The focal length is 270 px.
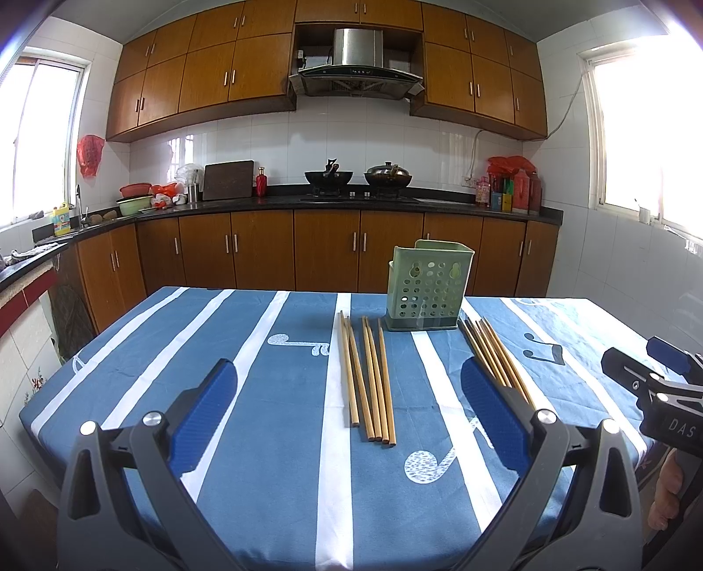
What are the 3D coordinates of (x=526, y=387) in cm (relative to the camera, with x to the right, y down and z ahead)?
(23.2, 13.3, 28.5)

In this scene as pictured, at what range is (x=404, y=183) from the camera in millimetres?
1602

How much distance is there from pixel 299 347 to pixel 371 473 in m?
0.222

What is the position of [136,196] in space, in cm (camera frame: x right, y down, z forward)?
(-166.4, -70.2, 152.0)

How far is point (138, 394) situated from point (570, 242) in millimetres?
2242

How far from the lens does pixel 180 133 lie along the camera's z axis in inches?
64.41

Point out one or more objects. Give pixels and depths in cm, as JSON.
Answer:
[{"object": "table", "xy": [132, 352], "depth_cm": 31.2}]

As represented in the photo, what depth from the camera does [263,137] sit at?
5.681 ft

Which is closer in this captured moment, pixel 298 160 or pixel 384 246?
pixel 384 246

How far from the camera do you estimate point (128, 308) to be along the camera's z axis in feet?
4.264

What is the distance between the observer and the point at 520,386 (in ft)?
0.943

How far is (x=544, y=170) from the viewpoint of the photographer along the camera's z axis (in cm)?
161.8

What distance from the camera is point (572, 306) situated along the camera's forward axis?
1.758ft

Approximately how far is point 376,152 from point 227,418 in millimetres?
1982

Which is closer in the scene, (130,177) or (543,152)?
(543,152)

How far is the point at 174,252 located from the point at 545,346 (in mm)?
1825

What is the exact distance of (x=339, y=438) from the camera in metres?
0.233

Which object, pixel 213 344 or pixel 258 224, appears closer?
pixel 213 344
